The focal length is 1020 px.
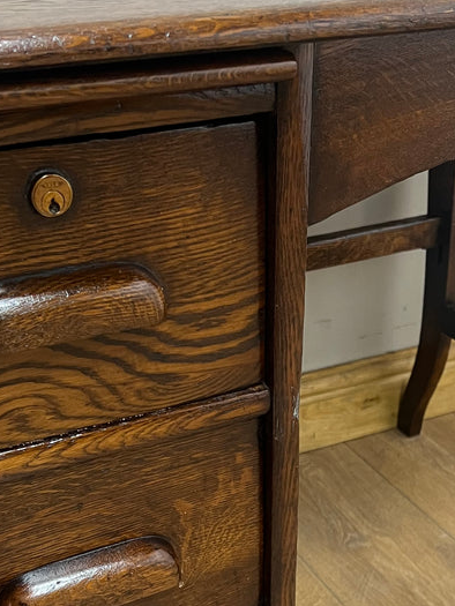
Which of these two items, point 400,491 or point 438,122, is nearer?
point 438,122

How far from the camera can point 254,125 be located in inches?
24.4

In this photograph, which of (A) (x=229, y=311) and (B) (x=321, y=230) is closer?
(A) (x=229, y=311)

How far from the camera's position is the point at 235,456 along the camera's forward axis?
70 cm

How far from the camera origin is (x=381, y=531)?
4.39 feet

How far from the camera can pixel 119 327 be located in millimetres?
604

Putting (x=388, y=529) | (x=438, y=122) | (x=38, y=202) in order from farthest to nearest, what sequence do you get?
1. (x=388, y=529)
2. (x=438, y=122)
3. (x=38, y=202)

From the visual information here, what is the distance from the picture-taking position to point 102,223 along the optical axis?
0.59 metres

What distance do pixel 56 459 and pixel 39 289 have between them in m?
0.11

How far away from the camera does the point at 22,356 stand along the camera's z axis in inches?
23.6

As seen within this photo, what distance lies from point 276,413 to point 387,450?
871mm

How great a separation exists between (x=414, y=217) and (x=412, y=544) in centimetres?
43

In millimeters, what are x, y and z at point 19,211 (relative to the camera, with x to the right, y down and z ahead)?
(-113, -49, 567)

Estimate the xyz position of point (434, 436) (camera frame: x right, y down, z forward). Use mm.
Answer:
(321, 207, 1558)

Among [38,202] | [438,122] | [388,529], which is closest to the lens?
[38,202]

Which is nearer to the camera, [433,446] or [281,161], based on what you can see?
[281,161]

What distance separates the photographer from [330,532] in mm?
1337

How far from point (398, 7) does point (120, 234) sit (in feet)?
0.66

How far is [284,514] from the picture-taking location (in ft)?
2.36

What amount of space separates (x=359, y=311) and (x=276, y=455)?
812mm

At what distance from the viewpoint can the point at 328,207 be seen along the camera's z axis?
687 mm

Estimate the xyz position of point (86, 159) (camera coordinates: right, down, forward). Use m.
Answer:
(-0.08, -0.08, 0.57)

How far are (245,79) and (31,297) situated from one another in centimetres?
17
